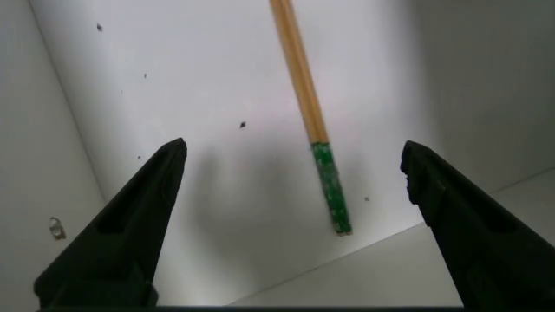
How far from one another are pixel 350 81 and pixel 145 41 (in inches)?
5.65

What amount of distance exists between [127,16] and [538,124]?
0.338 metres

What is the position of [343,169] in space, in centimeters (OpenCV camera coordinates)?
(5.2, 0.9, 21.1)

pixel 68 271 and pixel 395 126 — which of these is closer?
pixel 68 271

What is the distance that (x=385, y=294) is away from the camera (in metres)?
0.175

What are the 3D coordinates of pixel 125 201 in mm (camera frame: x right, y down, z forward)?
(-44, 13, 83)

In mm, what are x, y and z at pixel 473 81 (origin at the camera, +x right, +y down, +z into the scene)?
(164, -63, 228)

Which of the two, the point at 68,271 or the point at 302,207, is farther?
the point at 302,207

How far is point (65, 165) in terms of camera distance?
0.155m

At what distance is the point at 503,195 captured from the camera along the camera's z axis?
0.768ft

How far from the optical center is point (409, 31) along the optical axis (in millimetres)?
214

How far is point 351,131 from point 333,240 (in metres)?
0.084

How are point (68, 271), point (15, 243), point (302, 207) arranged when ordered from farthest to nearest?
point (302, 207) > point (15, 243) > point (68, 271)

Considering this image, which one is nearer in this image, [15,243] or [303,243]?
[15,243]

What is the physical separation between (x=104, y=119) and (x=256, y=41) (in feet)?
0.366

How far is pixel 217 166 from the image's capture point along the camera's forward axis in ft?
0.635

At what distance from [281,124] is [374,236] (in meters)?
0.114

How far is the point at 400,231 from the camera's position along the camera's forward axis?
22.3cm

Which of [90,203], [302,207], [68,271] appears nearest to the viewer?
[68,271]

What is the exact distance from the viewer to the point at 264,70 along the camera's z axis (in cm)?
19.4

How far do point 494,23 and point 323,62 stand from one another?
0.155 m

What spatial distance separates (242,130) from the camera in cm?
19.5

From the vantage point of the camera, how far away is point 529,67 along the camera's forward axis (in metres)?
0.236
